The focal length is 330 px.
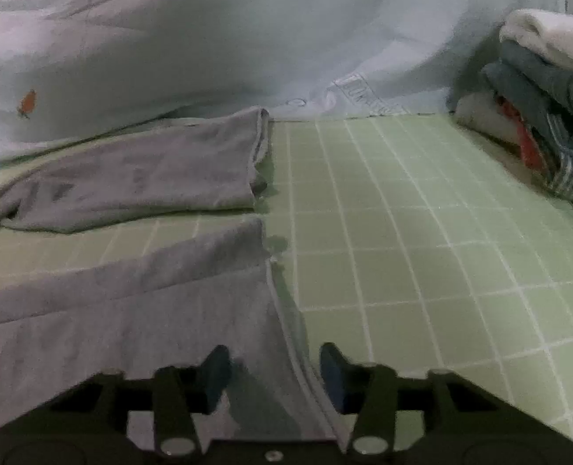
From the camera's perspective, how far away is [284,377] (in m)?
0.139

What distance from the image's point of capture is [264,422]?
0.125 metres

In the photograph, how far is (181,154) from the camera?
0.362 metres

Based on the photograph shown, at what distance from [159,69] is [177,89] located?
4.3 cm

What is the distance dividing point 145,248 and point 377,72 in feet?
1.253

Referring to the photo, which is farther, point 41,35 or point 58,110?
point 58,110

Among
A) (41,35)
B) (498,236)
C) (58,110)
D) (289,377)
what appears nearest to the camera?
(289,377)

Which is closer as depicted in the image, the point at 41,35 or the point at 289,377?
the point at 289,377

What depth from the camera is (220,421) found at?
4.96 inches

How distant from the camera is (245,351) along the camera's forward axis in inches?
5.93

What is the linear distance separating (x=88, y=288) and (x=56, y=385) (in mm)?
71

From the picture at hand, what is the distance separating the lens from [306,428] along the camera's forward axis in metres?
0.121

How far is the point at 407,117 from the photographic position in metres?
0.428

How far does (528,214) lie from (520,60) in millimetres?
180

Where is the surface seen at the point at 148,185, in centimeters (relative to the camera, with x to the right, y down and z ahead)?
(-13.7, -4.9, 30.7)

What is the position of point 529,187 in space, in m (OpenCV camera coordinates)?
(0.260, -0.056, 0.281)

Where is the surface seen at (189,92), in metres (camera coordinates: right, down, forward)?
(-0.141, -0.212, 0.446)

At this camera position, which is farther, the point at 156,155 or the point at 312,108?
the point at 312,108

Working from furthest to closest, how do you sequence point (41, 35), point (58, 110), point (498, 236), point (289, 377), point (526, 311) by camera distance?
point (58, 110)
point (41, 35)
point (498, 236)
point (526, 311)
point (289, 377)

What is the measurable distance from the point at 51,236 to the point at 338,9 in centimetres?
44.1

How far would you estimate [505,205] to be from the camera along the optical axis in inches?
10.18

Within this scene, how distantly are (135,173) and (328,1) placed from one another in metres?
0.330

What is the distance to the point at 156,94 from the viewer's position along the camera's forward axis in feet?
1.442
